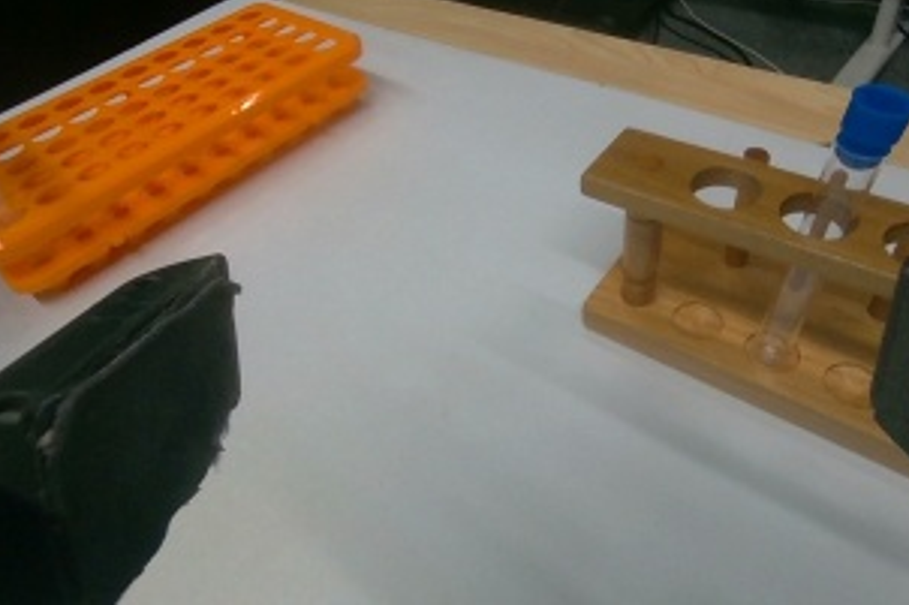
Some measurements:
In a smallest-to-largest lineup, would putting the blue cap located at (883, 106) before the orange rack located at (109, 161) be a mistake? no
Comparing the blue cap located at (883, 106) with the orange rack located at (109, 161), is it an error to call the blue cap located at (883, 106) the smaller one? no
